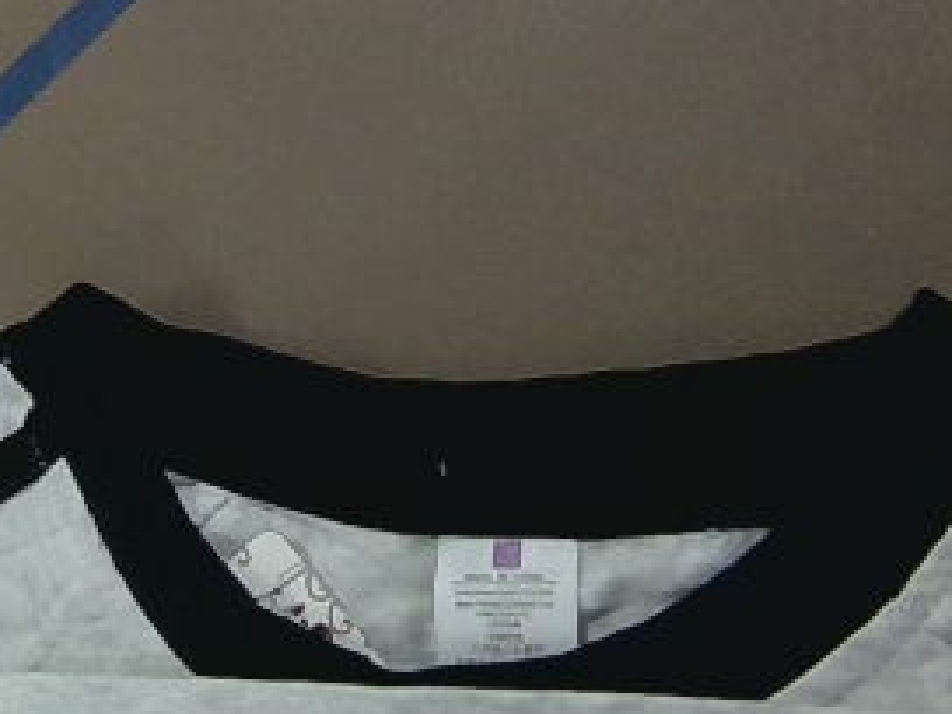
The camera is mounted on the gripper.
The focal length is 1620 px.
Operator: How wide is the small label seen at column 505, row 596 where the fingers would close on it?
Robot: ~2.5 cm
Operator: What depth does the camera see the small label seen at column 505, row 596 at?
Robot: ~28.8 cm
